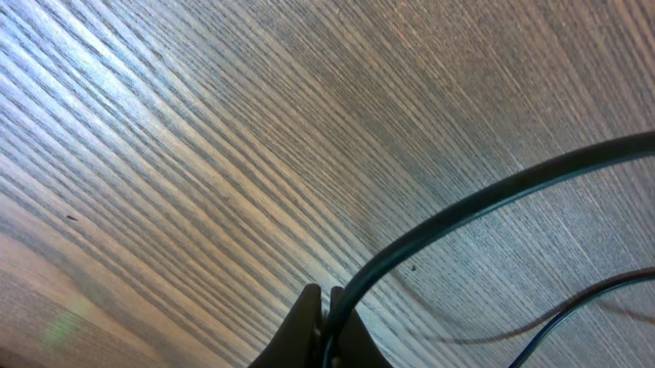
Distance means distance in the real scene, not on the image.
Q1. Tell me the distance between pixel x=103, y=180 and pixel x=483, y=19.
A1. 15.9 cm

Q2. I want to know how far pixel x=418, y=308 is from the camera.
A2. 16.9 cm

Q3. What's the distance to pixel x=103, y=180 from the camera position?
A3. 14.0 cm

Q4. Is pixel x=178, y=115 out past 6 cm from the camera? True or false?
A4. true

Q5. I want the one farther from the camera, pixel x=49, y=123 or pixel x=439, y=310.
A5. pixel x=439, y=310

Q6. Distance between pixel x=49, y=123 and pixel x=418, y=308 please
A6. 18.3 cm

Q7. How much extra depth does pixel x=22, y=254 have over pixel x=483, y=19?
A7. 5.4 cm

